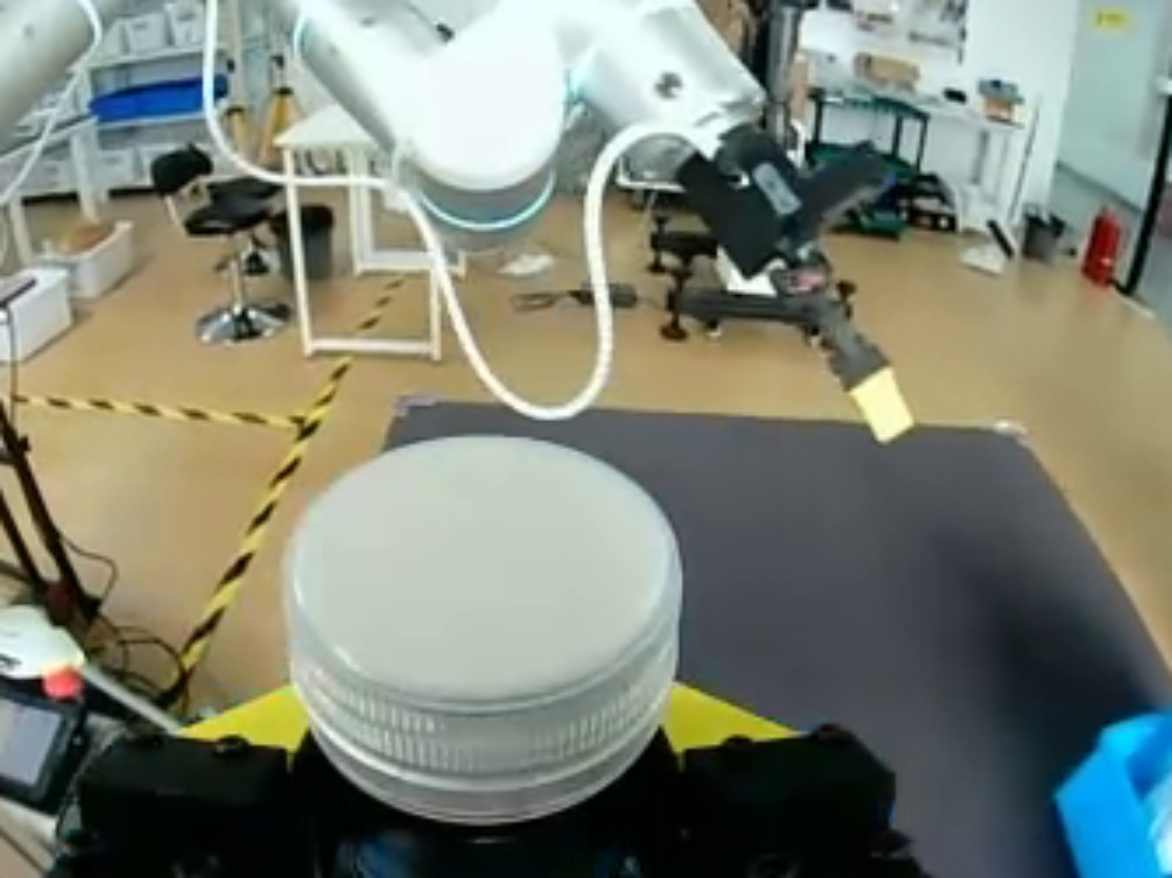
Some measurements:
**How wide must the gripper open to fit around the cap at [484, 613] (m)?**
0.041

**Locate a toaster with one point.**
not in frame

